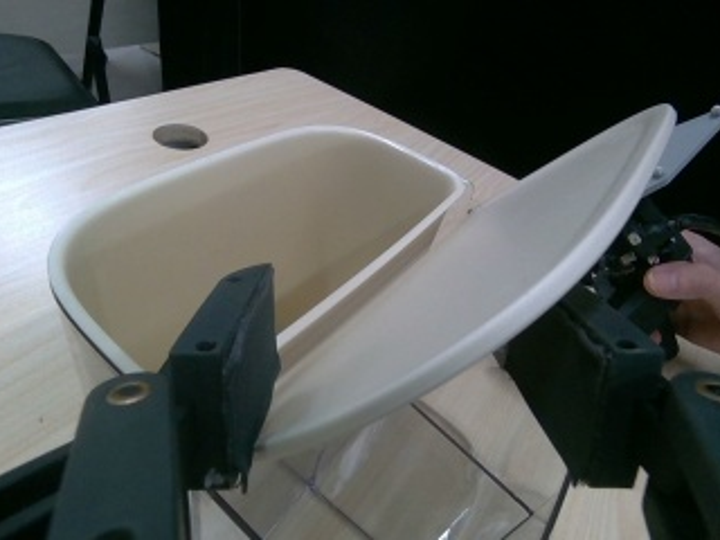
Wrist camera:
Operator: Range to the spot at pixel x=433, y=446? Answer in mm.
Robot: about 269 mm
Operator: Which would the camera see as farther away: the spot at pixel x=709, y=426 or the spot at pixel x=439, y=205?
Robot: the spot at pixel x=439, y=205
Operator: How far does the spot at pixel x=412, y=61 lie from the point of view of this shot? Answer in mm.
Robot: about 869 mm
Operator: Out of the spot at pixel x=338, y=68 and the spot at pixel x=361, y=482, which one is the farther away?
Robot: the spot at pixel x=338, y=68
Operator: Give the depth of the spot at pixel x=349, y=156 relative to the camera. Answer in mm.
Robot: about 225 mm
